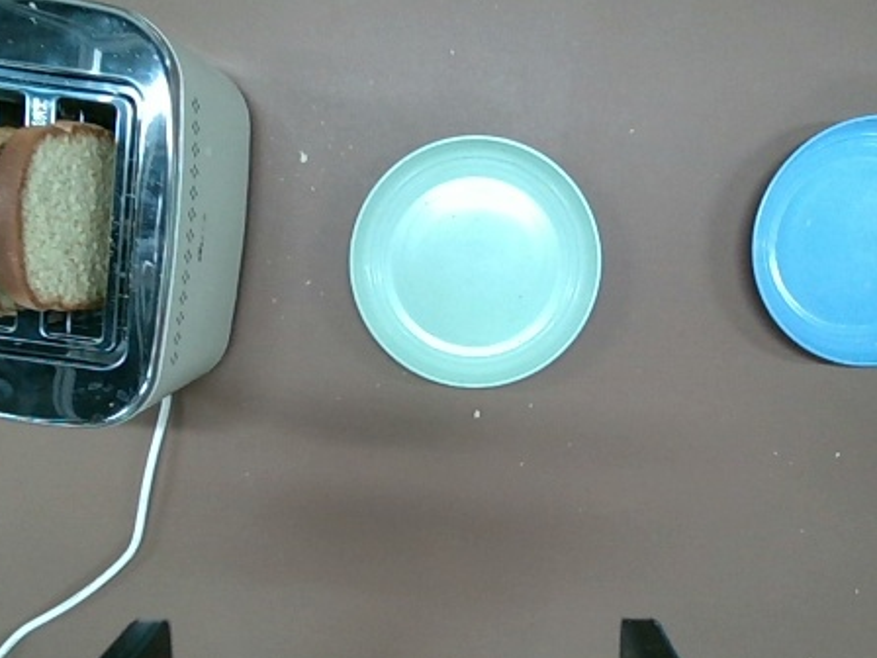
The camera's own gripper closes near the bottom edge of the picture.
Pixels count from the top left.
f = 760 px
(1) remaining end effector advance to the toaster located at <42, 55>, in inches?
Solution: 10.9 in
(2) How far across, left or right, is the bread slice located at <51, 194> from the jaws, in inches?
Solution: 8.1 in left
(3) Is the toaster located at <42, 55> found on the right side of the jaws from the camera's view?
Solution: no
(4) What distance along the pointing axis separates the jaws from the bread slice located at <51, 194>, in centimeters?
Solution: 25.8 cm
